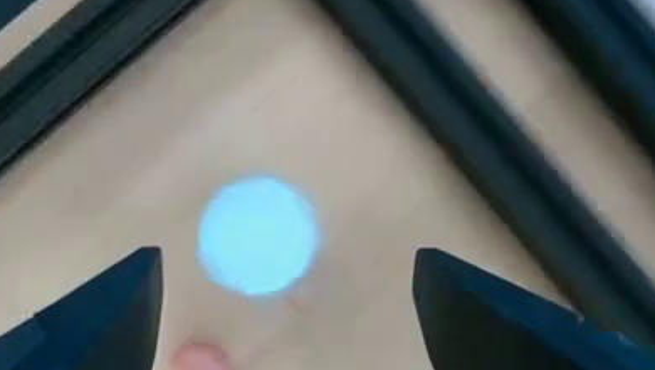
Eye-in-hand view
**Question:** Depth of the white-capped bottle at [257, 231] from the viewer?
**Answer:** Around 12.1 cm

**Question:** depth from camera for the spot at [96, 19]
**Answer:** Around 15.3 cm

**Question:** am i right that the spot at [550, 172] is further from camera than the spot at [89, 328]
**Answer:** Yes

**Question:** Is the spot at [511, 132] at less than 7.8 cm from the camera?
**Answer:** No

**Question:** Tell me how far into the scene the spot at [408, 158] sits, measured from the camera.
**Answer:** Around 19.1 cm

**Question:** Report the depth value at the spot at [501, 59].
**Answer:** Around 19.6 cm

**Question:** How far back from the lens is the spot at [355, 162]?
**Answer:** Around 18.8 cm

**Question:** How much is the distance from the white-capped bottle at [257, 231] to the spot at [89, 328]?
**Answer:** Around 5.8 cm

